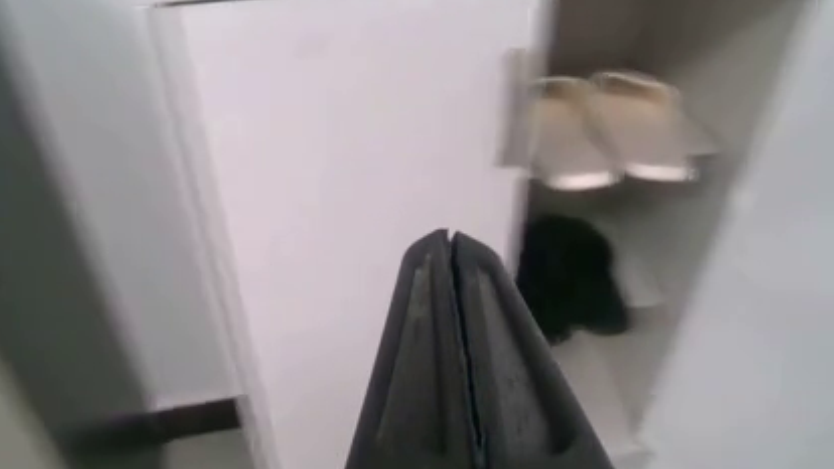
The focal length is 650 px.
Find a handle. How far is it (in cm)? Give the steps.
Pixel: (516, 125)
Endpoints: (514, 165), (522, 49)
Apparent size = √((522 - 514)² + (165 - 49)²) = 116 px
Real size ≈ 10.3 cm
Depth = focal length × real size / apparent size = 650 × 10.3 / 116 = 57.7 cm
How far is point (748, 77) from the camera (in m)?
0.670
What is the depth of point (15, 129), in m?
0.677
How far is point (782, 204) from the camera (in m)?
0.687
